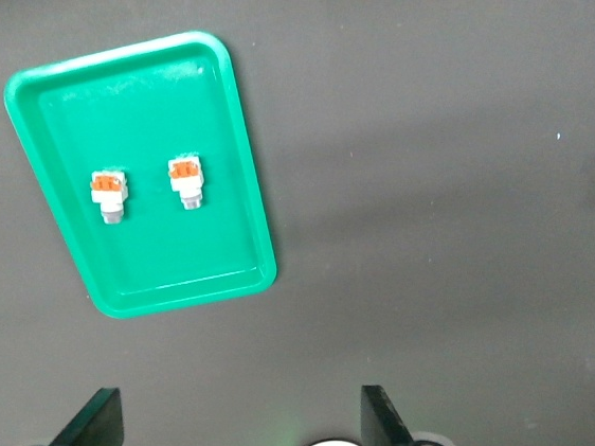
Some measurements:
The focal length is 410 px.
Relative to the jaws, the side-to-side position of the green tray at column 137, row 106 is 150 mm to the left.
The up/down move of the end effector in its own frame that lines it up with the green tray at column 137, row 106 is 217 mm up.
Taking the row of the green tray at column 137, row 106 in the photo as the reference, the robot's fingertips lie below it.
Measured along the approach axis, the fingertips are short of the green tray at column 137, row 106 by 351 mm.
